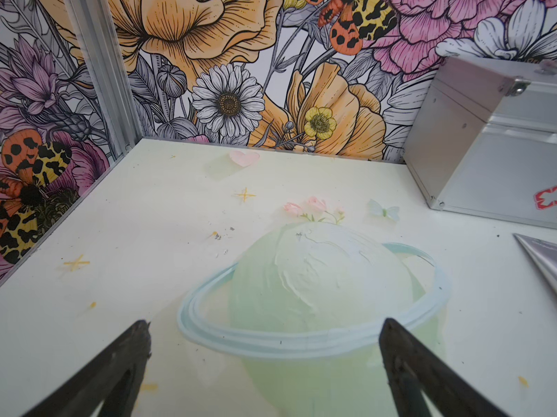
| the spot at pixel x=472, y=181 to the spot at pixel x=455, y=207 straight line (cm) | 4.0 |
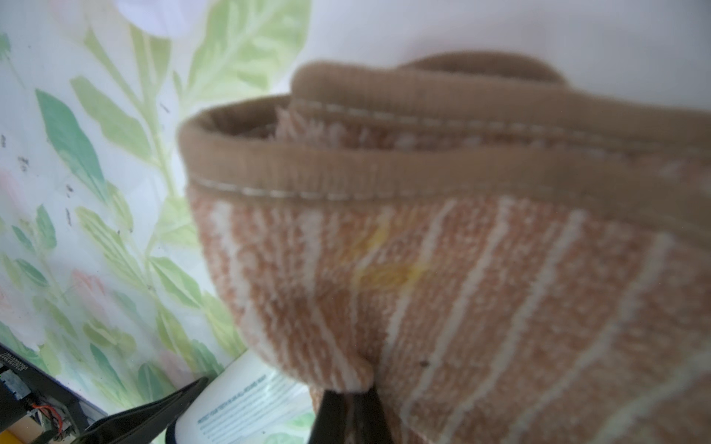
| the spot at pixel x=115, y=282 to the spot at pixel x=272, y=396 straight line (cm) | 12.5 |
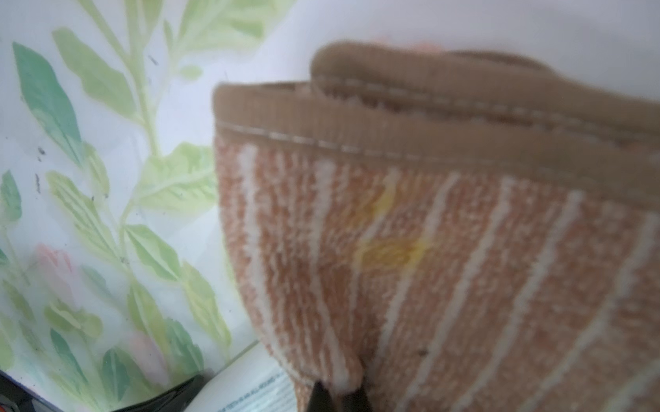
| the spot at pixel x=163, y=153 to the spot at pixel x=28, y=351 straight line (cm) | 26.6 |
